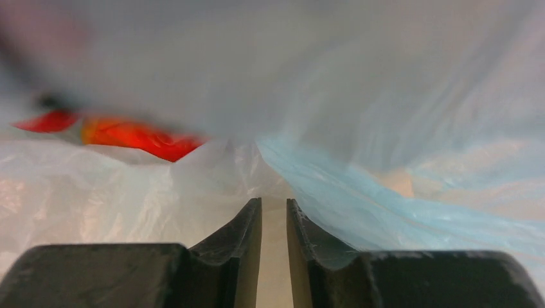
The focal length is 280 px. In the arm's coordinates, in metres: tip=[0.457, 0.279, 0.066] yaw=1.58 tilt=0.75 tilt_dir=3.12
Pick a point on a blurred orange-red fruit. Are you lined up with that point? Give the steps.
Blurred orange-red fruit: pixel (138, 138)
Spot straight below the gripper: (273, 195)
Error right in the image ~ -0.088 m
Error up in the image ~ 0.038 m
Image right, in the arm's axes = (cos(yaw), sin(yaw)) = (cos(1.58), sin(1.58)) = (-0.009, 1.000)
Image up, in the arm's axes = (-sin(yaw), cos(yaw)) = (-1.000, -0.009)
Move = error right * image right + error up * image up = -0.088 * (-0.009, 1.000) + 0.038 * (-1.000, -0.009) = (-0.037, -0.088) m
New position = tip + move = (0.457, 0.279) + (-0.037, -0.088) = (0.420, 0.191) m
Length of the move = sqrt((-0.037)**2 + (-0.088)**2) = 0.095 m
Lined up (within 0.02 m)? 0.095 >= 0.02, so no
